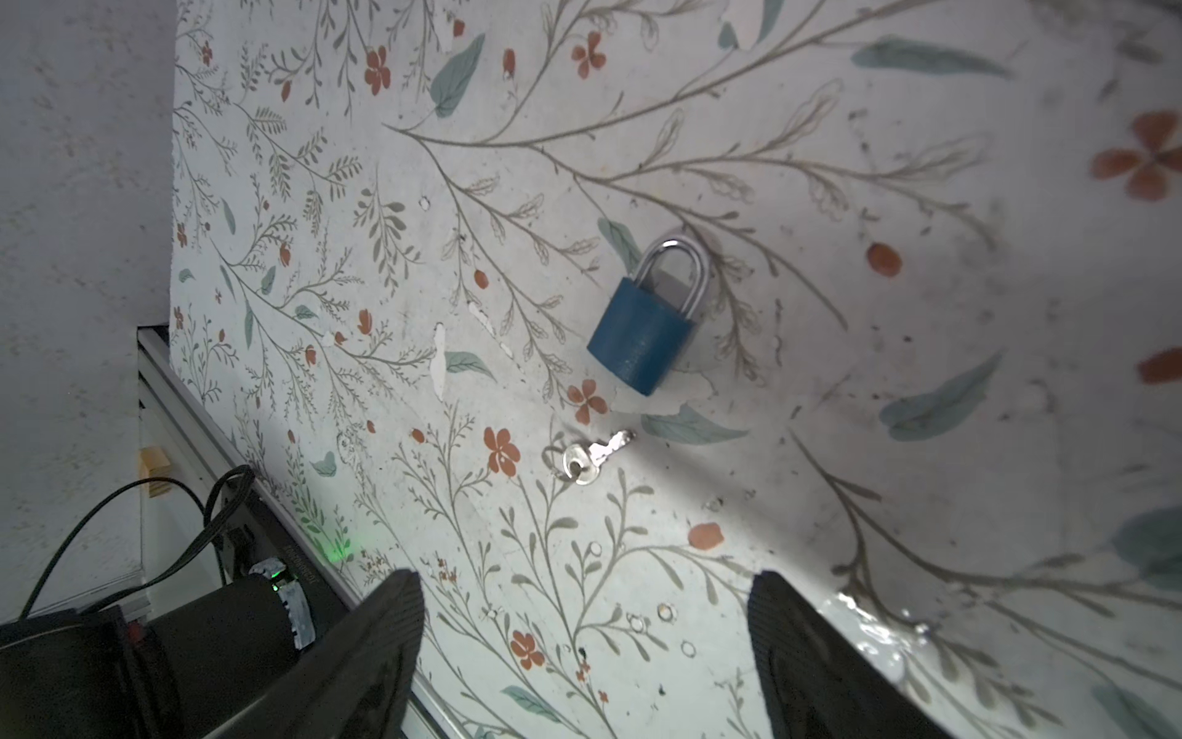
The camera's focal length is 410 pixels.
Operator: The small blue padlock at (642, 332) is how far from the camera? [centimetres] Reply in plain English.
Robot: From the viewpoint of this photo, the small blue padlock at (642, 332) is 11.9 cm away.
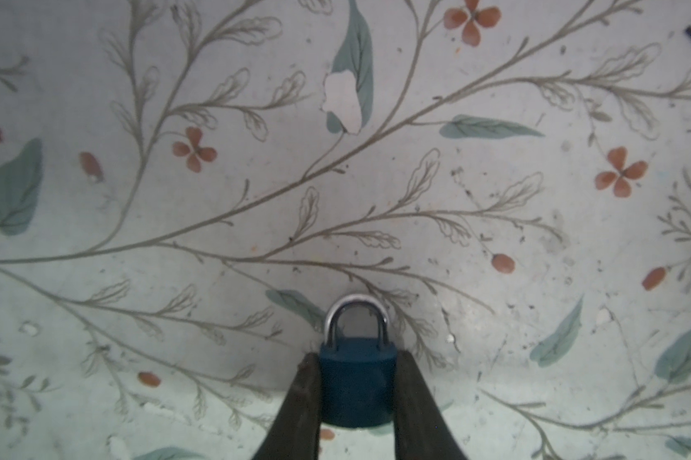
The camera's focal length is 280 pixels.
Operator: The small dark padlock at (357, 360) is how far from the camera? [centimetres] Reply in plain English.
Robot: From the viewpoint of this photo, the small dark padlock at (357, 360) is 8.4 cm away.
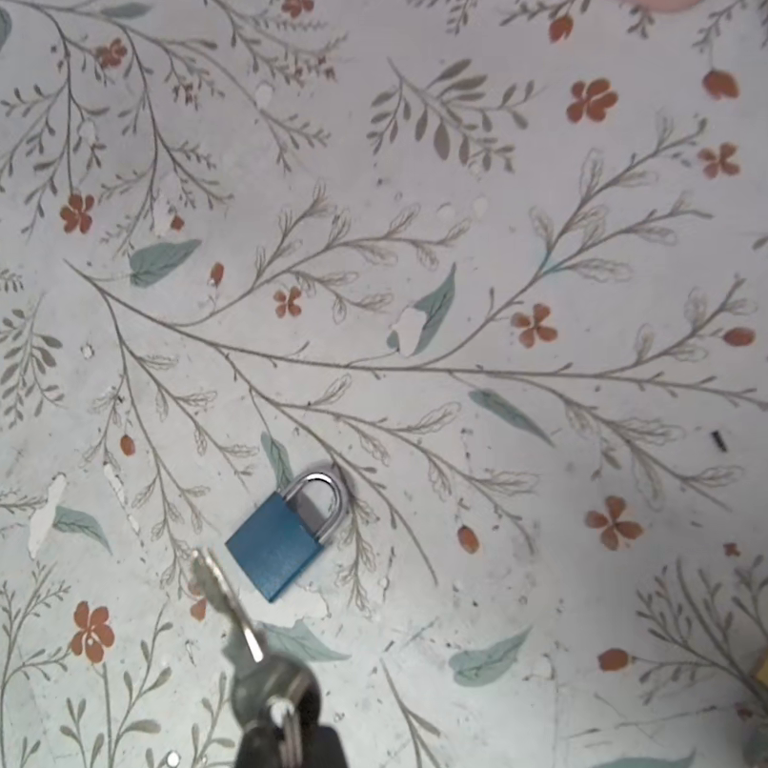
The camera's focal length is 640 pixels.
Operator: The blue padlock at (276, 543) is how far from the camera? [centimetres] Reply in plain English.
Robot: From the viewpoint of this photo, the blue padlock at (276, 543) is 20.9 cm away.
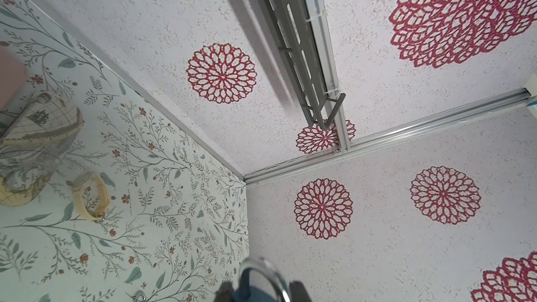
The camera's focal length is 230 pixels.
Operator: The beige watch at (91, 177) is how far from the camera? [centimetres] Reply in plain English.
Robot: From the viewpoint of this photo, the beige watch at (91, 177) is 34.5 cm away.
